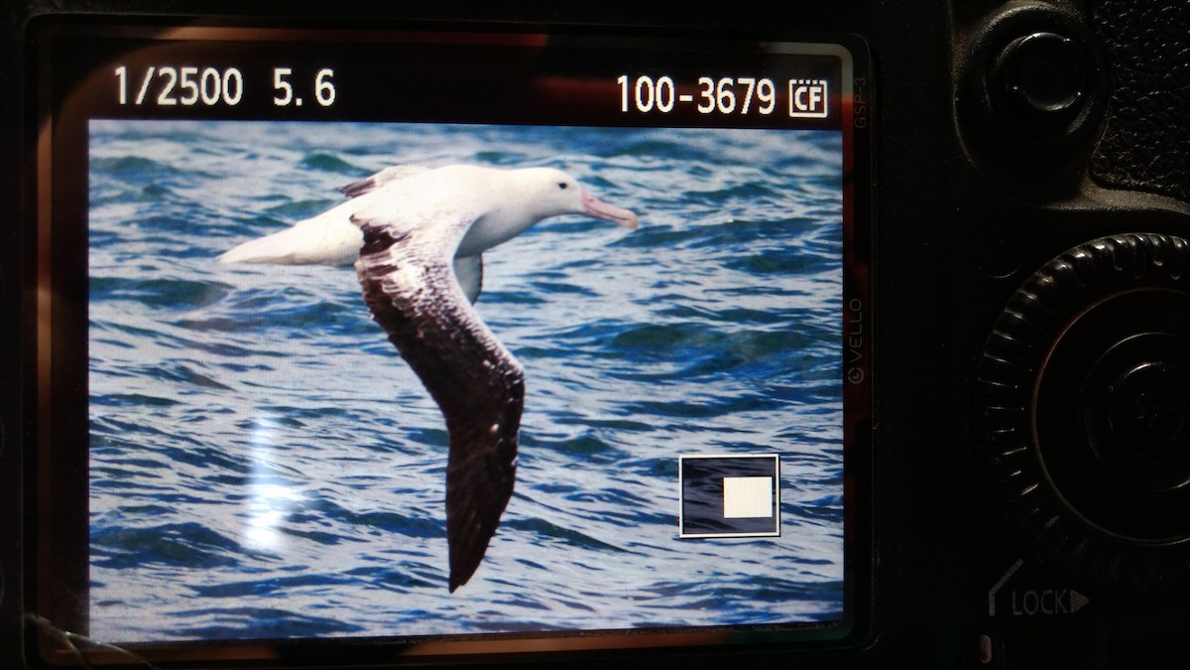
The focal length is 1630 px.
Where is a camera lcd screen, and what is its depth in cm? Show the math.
Pixel: (446, 341)
Opposite edges: (42, 347), (863, 330)
Size in the image = √((863 − 42)² + (347 − 330)²) = 821 px
Actual size ≈ 6.7 cm
Depth = focal length × actual size / size in the image = 1630 × 6.7 / 821 = 13.3 cm
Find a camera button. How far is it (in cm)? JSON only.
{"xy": [1041, 80], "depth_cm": 13.6}
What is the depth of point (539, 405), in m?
0.133
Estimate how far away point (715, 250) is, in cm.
13.5
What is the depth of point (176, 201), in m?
0.132
